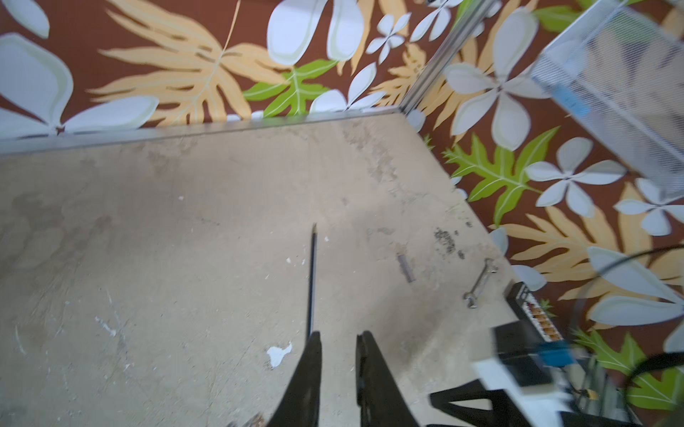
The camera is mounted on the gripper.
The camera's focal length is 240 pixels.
(1) Compute the norm of the vector from the small grey tube at column 404, row 265 to the wrench at column 480, row 283. Answer in cm.
Solution: 18.6 cm
(2) Estimate how far from the lens the spot at column 457, row 365 is. Answer in cm.
Solution: 38.6 cm
(3) i need the depth for the wrench at column 480, row 283
Answer in cm.
Solution: 49.2 cm
(4) Tell which is farther away: the small grey tube at column 404, row 265 or the spot at column 508, row 80.
Solution: the spot at column 508, row 80
(5) Looking at this photo, what's the depth of the spot at column 192, row 228, in cm?
Solution: 31.3 cm
(6) I wonder if the spot at column 289, row 333 is further away from the camera than the spot at column 465, row 323.
Solution: no
(7) Check: the spot at column 203, row 379 nearer than 40 cm to camera?
Solution: yes
(8) Checking: how far is the spot at column 282, row 198 from my camera right now, in cm?
Solution: 39.0 cm
